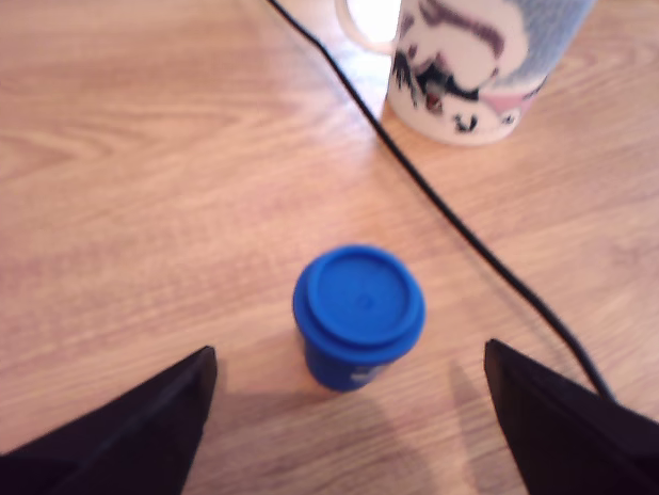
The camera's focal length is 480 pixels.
Operator: what is distance of the spot at pixel (556,110) to the camera
(Unit: cm) Format: JSON
Robot: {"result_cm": 28.1}
Operator: Determine whether the spot at pixel (45,164) is located at a distance greater than 50 centimeters from the camera. Format: JSON
Robot: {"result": false}
Operator: Please tell me the depth of the spot at pixel (553,102) as seen from the camera. (Unit: cm) Format: JSON
Robot: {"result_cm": 28.6}
Operator: Where along the depth axis is the spot at pixel (569,19), counting from the camera in cm? Format: JSON
Robot: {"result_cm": 18.8}
Operator: If I'm looking through this camera, how far away is the spot at pixel (287,257) in cm? Format: JSON
Robot: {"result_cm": 19.4}
Operator: What's the camera's distance to the spot at pixel (129,244) in cm? Format: JSON
Robot: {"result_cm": 18.9}
Operator: At what distance from the camera does the spot at pixel (74,431) appear in cm? Format: JSON
Robot: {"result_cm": 8.8}
Operator: how far away is the spot at pixel (129,244) from the spot at pixel (553,102)
(Unit: cm) Format: JSON
Robot: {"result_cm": 24.7}
